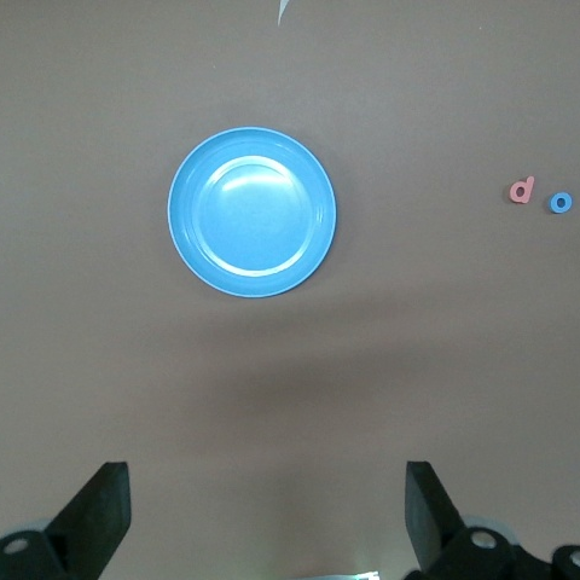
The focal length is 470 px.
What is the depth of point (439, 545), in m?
0.115
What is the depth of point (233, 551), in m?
0.664
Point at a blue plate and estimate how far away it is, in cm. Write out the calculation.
Pixel: (250, 212)
Edge pixels: (191, 152), (312, 273)
Size in pixels = sqrt((312 - 191)**2 + (273 - 152)**2) = 171 px
True size ~ 19.8 cm
Distance from the camera = focal length * true size / size in pixels = 470 * 19.8 / 171 = 54.4 cm
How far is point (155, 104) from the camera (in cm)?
54.7
